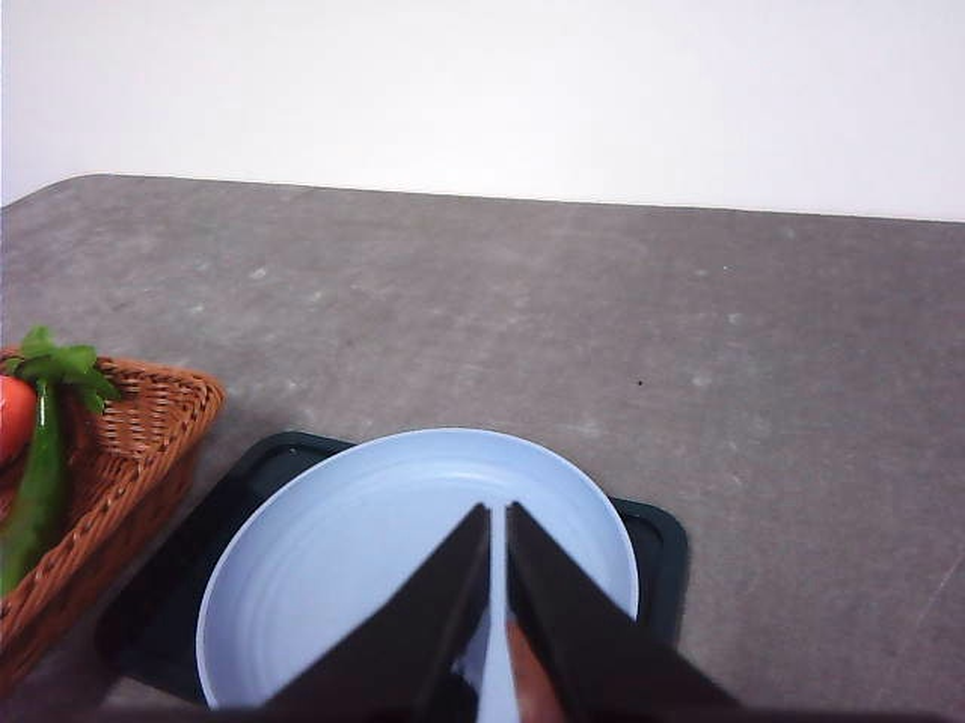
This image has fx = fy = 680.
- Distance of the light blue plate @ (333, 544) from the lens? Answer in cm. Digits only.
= 36.1
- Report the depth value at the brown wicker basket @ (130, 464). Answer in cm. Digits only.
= 42.3
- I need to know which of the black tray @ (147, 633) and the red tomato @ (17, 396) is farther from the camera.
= red tomato
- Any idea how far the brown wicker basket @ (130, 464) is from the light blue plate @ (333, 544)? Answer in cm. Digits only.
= 15.7
